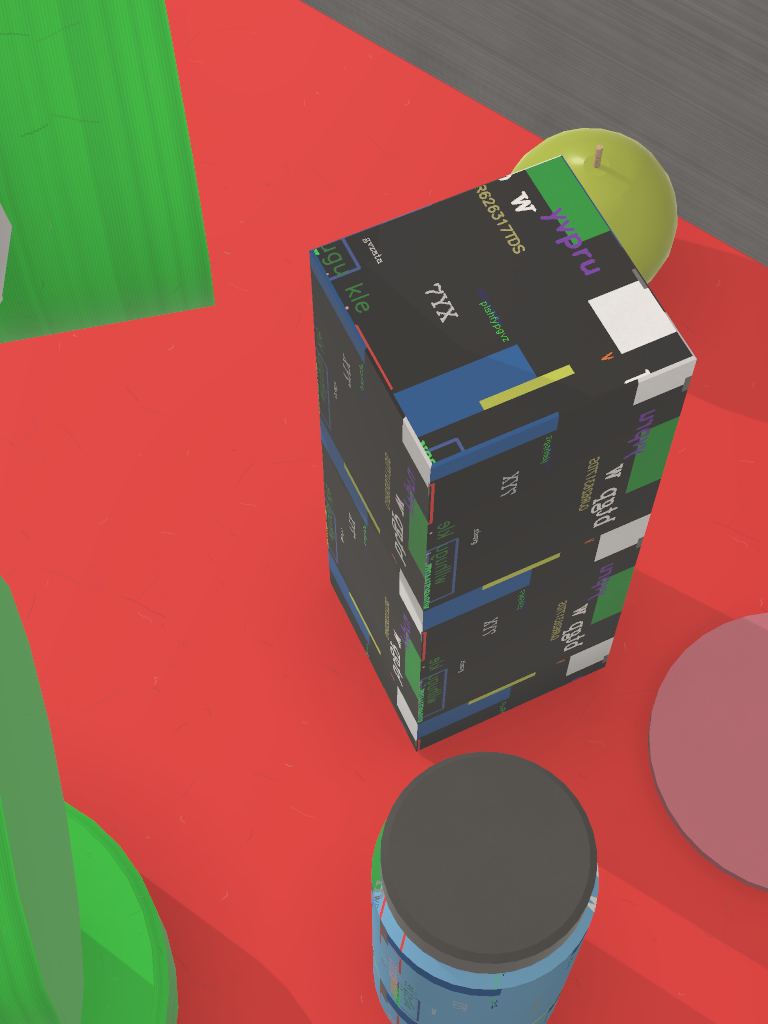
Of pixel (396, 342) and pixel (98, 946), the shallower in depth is pixel (396, 342).
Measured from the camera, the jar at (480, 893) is 428 mm away.
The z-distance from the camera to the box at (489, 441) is 411 mm.
